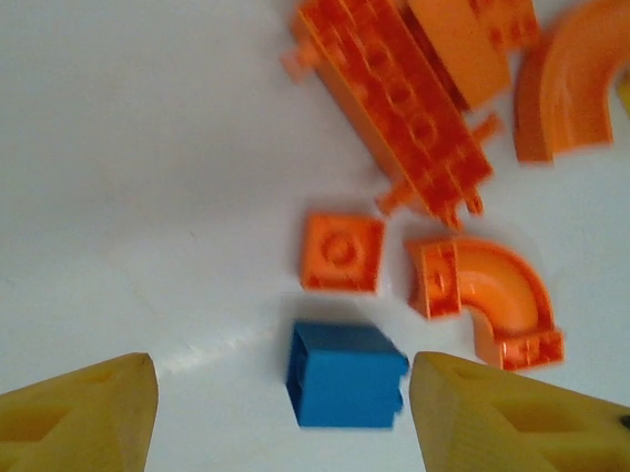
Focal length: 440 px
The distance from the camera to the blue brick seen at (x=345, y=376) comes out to 17 centimetres.
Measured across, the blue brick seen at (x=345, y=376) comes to 5 centimetres.
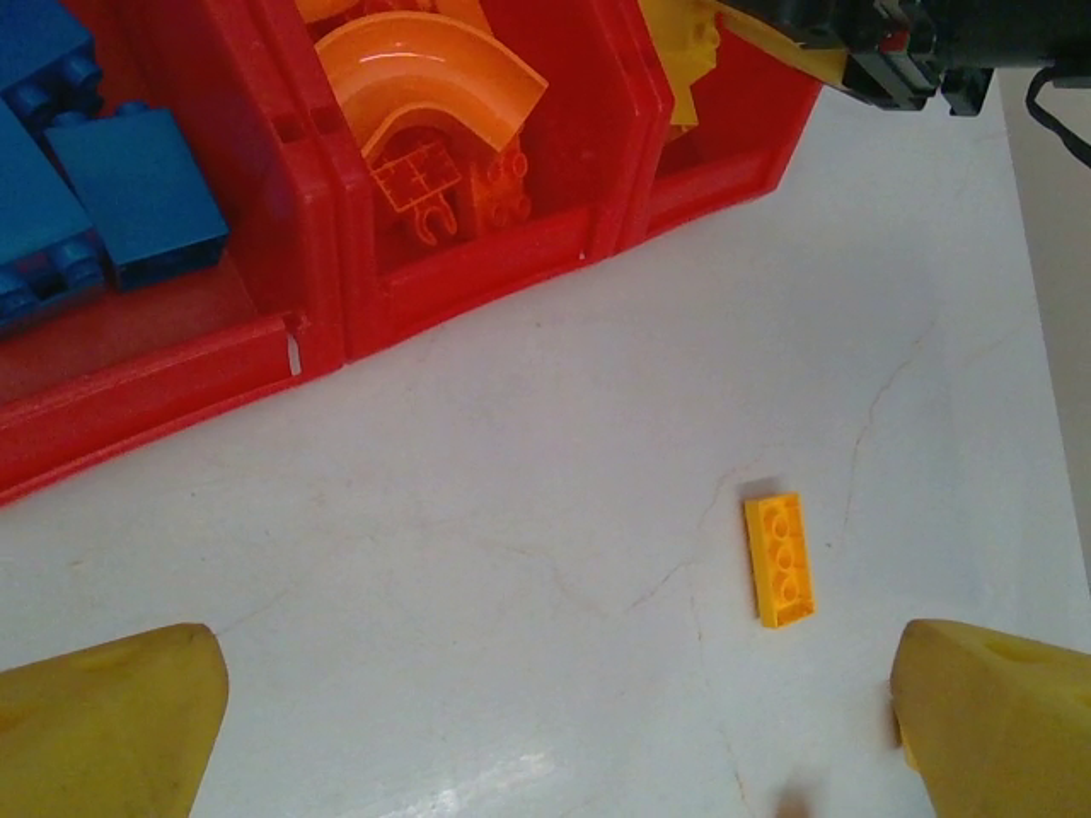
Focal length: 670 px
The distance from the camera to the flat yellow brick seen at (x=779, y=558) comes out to 34 centimetres.
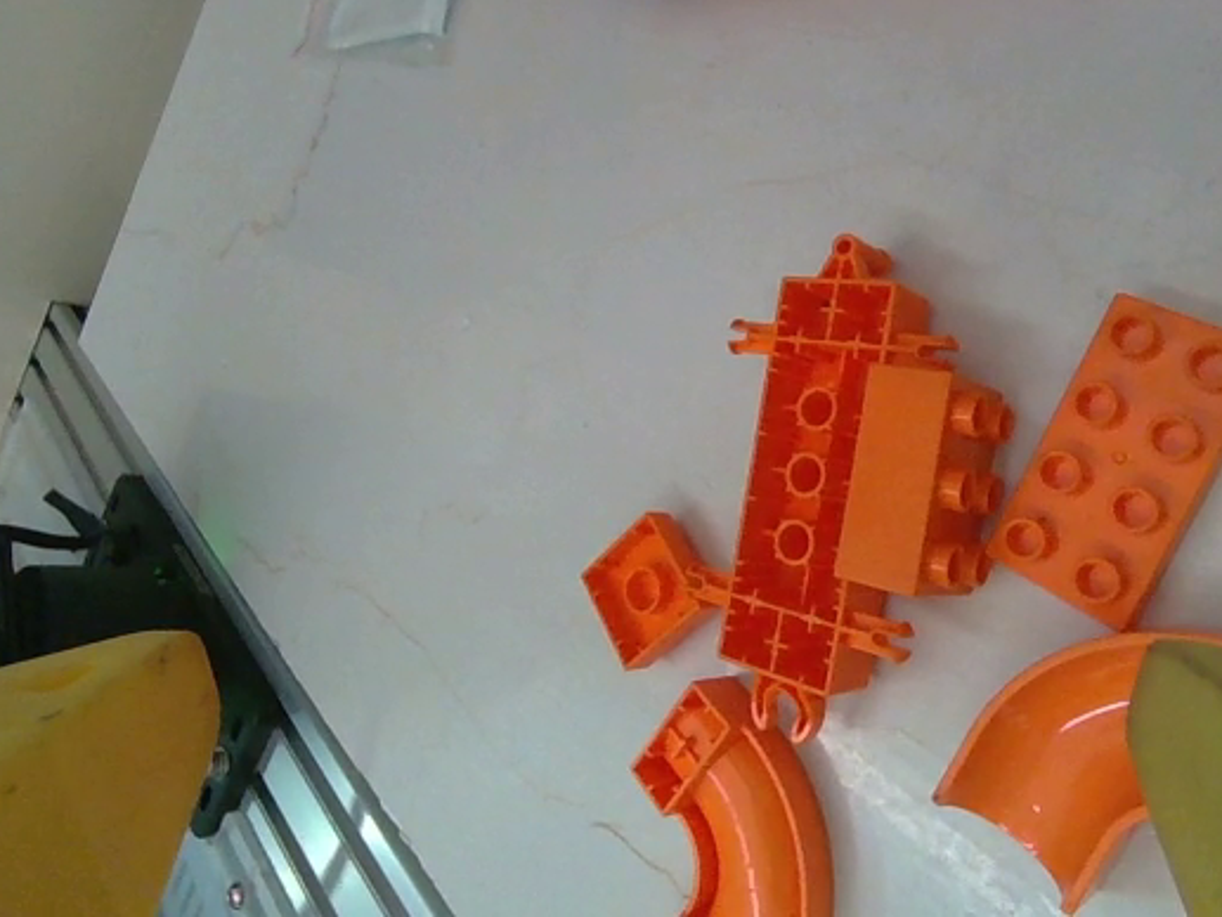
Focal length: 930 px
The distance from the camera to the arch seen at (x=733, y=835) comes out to 22 centimetres.
